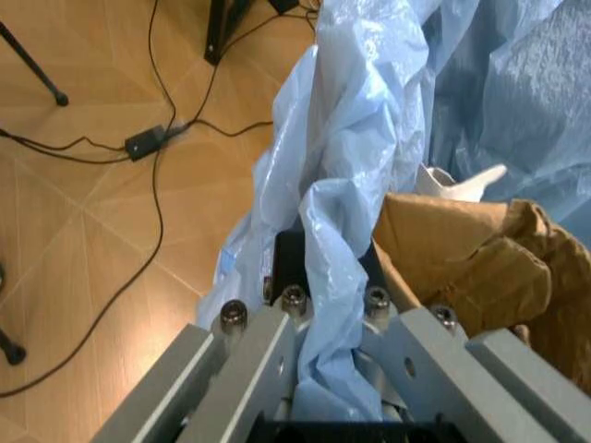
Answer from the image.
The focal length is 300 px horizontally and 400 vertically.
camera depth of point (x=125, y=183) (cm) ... 91
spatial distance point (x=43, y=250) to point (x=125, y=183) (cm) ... 24
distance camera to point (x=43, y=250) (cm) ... 78
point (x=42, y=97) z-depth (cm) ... 91
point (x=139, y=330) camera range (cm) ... 80
